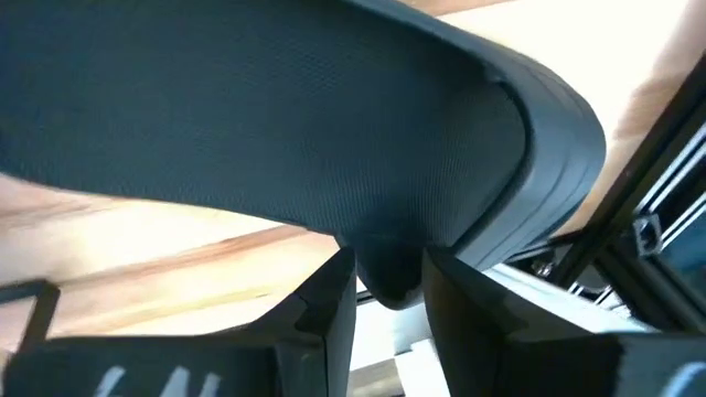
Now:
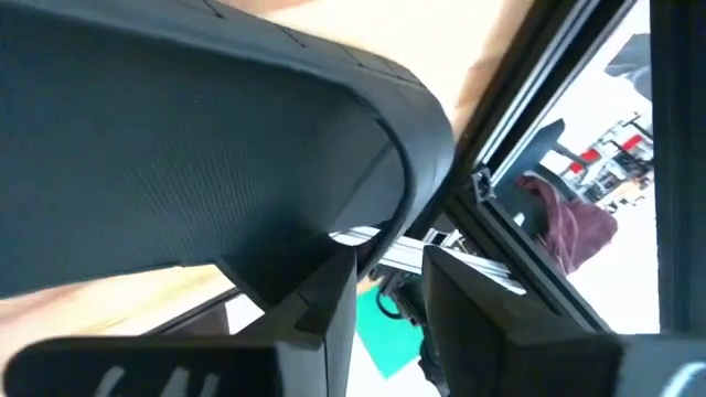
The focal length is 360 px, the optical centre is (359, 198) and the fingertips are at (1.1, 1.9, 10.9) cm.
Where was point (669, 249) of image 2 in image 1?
out of view
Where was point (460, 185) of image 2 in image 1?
[617, 233]
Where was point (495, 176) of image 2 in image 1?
[668, 234]
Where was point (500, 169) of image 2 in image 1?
[675, 225]
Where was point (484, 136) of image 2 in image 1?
[652, 175]
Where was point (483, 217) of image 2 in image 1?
[644, 273]
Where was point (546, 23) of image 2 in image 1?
out of view
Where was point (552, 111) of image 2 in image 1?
out of view
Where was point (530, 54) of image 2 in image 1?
out of view
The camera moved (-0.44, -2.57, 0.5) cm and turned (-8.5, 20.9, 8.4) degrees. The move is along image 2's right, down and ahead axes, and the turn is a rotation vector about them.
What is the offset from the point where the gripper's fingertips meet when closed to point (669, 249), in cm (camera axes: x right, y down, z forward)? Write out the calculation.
Same point in image 1: out of view, so can't triangulate
Depth ~ 19.1 cm
Right of the camera ~ 16.6 cm
Down from the camera ~ 2.7 cm
Offset = (right, down, depth) - fingertips = (16.6, 2.7, 19.1) - (1.1, 1.9, 10.9) = (15.5, 0.8, 8.2) cm
Between the fingers? no
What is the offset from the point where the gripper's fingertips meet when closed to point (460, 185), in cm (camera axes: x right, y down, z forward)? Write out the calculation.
Same point in image 1: (617, 233)
Lens distortion: small
Without the rotation = (617, 233) rotated by (8.5, -20.9, -8.4) degrees = (453, 154)
Parallax in y = 154 - 185 = -31 px
Pixels from centre = 154 - 198 = -44 px
Depth = (focal length * move down - pixels from centre * move ahead) / parallax = (360 * (-2.57) - (-44) * 0.5) / (-31) = (-925.2 - (-22)) / (-31) = -903.2 / (-31) = 29.1 cm
Right of the camera = (x - centre x) * depth / focal length = (460 - 359) * 29.1 / 360 = 8.2 cm
Down from the camera = (y - centre y) * depth / focal length = (185 - 198) * 29.1 / 360 = -1.1 cm
Offset = (right, down, depth) - fingertips = (8.2, -1.1, 29.1) - (1.1, 1.9, 10.9) = (7.1, -3.0, 18.2) cm
Between the fingers? no
